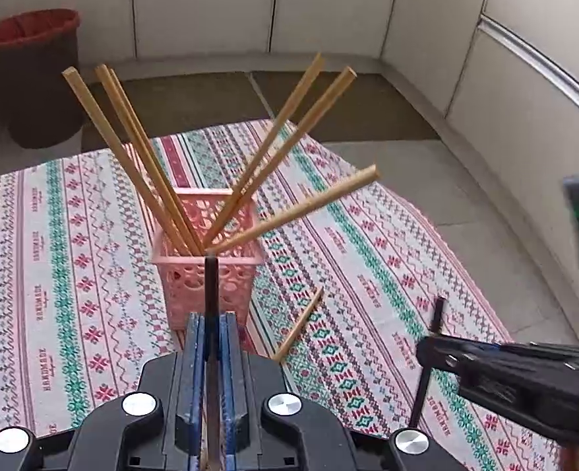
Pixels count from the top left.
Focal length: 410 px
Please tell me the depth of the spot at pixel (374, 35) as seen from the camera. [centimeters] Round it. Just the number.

122

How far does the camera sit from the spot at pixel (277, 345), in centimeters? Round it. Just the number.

35

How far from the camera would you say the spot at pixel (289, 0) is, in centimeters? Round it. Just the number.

105

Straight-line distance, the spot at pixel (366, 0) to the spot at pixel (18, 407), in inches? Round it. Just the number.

52

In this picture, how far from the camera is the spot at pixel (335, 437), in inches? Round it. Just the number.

3

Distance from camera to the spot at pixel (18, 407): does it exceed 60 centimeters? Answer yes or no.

no

